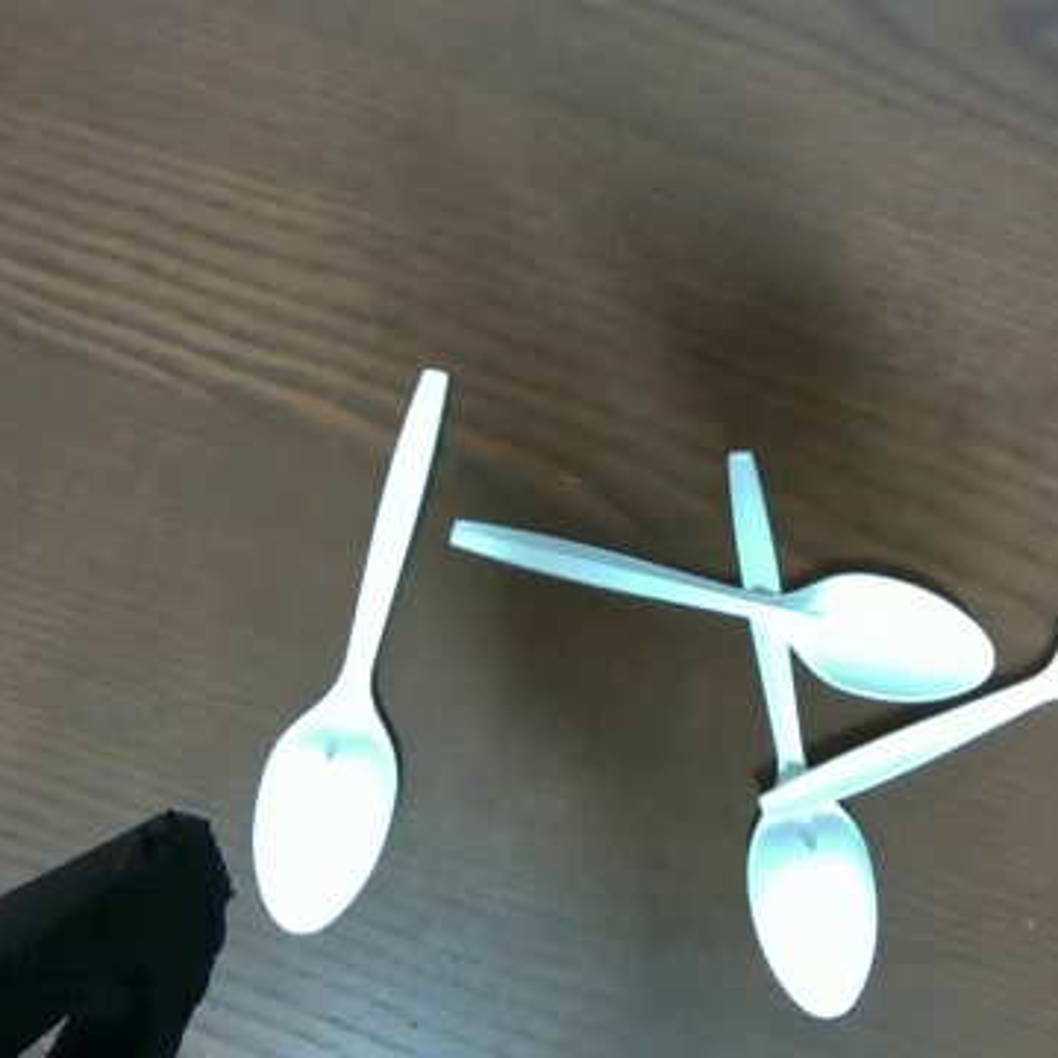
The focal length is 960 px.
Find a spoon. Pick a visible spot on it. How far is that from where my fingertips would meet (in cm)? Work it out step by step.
Where the fingertips would meet: pixel (650, 869), depth ≈ 9.5 cm
Spoon: pixel (330, 777), depth ≈ 26.5 cm
Ahead = object depth − fingertip depth = 26.5 − 9.5 = 17.0 cm
Right of the fingertips ≈ -9.1 cm
Down from the fingertips ≈ 3.5 cm
Distance = √(ahead² + right² + down²) = √(17.0² + (-9.1)² + 3.5²) = 19.6 cm
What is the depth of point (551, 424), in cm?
31.1
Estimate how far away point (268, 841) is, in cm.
26.4
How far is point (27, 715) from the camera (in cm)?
26.8
